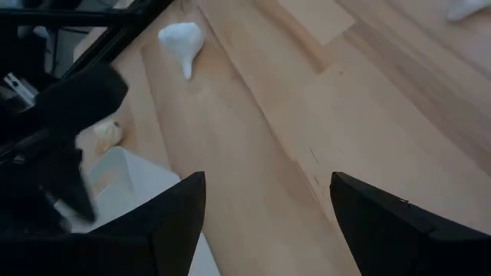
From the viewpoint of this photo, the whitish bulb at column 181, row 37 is 0.334 m away.
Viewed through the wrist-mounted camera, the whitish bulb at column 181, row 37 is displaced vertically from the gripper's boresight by 0.066 m up.
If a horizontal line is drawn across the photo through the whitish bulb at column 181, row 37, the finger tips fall below it.
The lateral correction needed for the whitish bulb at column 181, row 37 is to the left.
